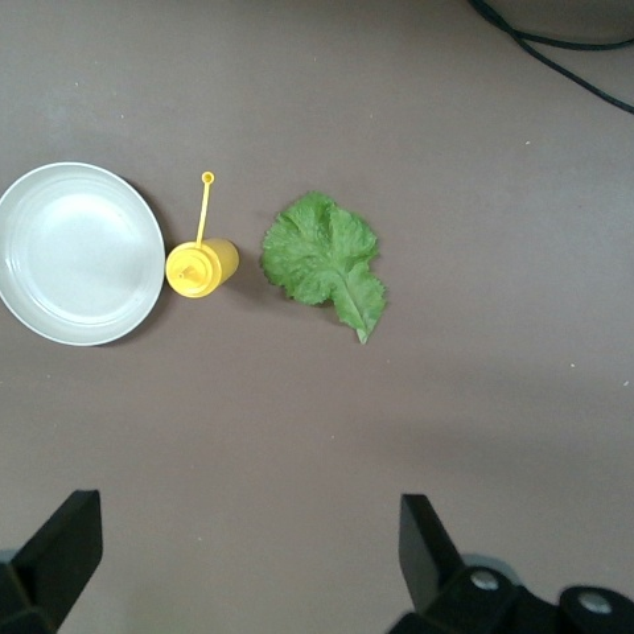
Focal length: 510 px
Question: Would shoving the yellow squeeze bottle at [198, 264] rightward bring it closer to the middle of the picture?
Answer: yes

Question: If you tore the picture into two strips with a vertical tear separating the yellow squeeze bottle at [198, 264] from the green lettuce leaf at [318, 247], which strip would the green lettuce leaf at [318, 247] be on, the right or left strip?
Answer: right

